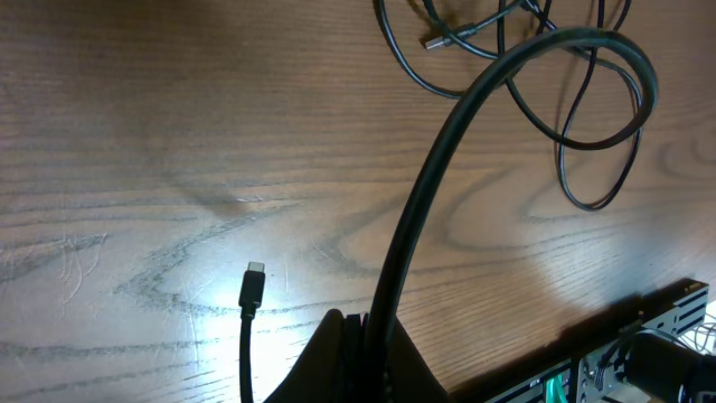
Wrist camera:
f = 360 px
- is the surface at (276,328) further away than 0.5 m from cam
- No.
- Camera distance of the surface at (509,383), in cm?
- ~35.0 cm.
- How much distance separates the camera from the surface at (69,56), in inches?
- ~6.8 in.
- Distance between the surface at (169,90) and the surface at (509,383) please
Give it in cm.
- ~37.6 cm.
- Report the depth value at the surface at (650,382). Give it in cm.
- ~38.5 cm.
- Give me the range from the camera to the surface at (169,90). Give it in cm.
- ~19.5 cm.
